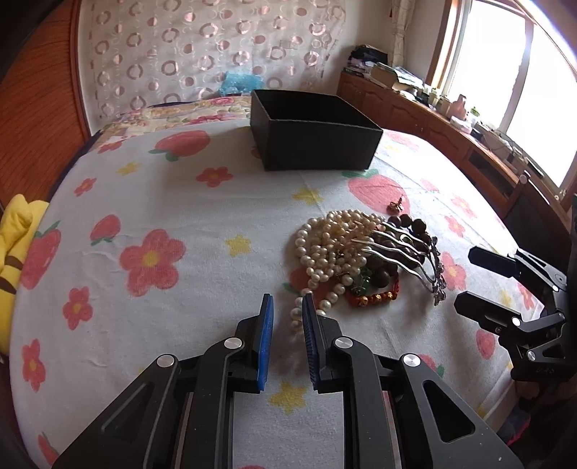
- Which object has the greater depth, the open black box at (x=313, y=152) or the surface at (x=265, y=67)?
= surface at (x=265, y=67)
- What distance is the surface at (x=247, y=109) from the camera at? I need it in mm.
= 1043
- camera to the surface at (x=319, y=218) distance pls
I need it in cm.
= 17.0
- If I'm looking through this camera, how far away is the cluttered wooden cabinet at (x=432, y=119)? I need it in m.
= 1.031
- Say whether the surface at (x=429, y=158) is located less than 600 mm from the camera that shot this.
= Yes
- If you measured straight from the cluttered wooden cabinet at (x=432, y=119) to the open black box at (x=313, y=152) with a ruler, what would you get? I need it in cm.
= 141.6
